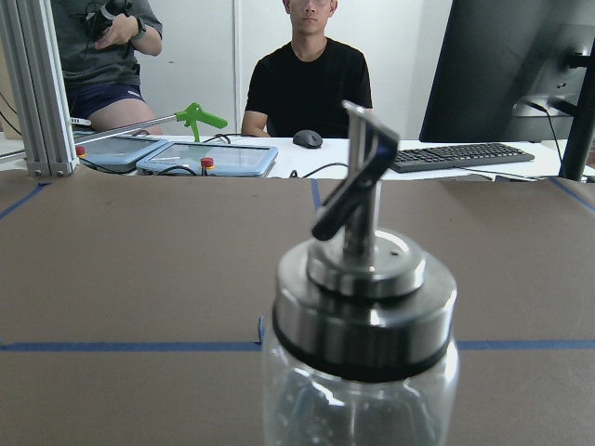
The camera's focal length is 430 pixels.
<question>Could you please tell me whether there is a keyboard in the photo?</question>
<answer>Yes, there is a black keyboard on the white table.</answer>
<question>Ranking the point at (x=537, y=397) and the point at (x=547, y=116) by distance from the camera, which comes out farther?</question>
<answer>the point at (x=547, y=116)</answer>
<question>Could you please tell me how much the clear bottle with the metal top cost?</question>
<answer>I can't tell its price from the photo.</answer>
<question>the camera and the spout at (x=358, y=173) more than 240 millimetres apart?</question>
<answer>no</answer>
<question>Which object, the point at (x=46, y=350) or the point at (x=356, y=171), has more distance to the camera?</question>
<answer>the point at (x=46, y=350)</answer>
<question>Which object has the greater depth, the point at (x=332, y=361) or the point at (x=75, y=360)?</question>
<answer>the point at (x=75, y=360)</answer>
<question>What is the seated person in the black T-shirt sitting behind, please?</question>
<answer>A white table</answer>
